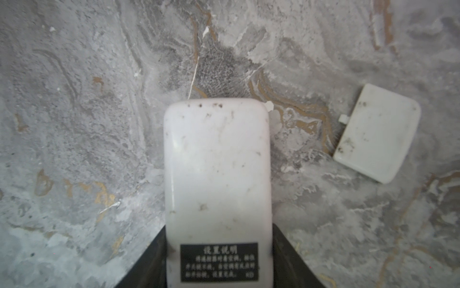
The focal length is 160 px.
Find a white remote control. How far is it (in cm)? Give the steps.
Location: (217, 174)
Opposite edges: (164, 194), (271, 192)
Span in the image = √((271 − 164)² + (194 − 192)²) = 107 px
Actual span ≈ 5.0 cm
Distance from the camera = focal length × actual span ÷ span in the image = 160 × 5.0 ÷ 107 = 7.5 cm
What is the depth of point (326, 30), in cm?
10.4
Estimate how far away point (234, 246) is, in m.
0.07
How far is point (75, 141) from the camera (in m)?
0.11
